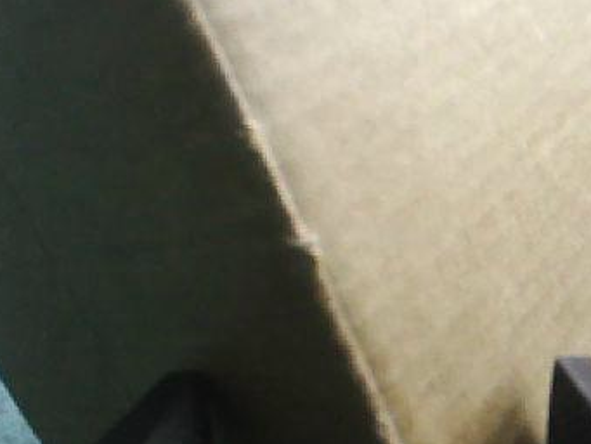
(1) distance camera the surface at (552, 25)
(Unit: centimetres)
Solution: Roughly 17 centimetres.
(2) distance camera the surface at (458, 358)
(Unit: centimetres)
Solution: Roughly 12 centimetres.
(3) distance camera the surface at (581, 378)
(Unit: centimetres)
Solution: Roughly 10 centimetres.
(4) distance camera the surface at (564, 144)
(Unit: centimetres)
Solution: Roughly 16 centimetres.
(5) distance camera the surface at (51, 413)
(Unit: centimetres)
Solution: Roughly 15 centimetres.
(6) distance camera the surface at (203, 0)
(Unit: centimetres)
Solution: Roughly 9 centimetres.
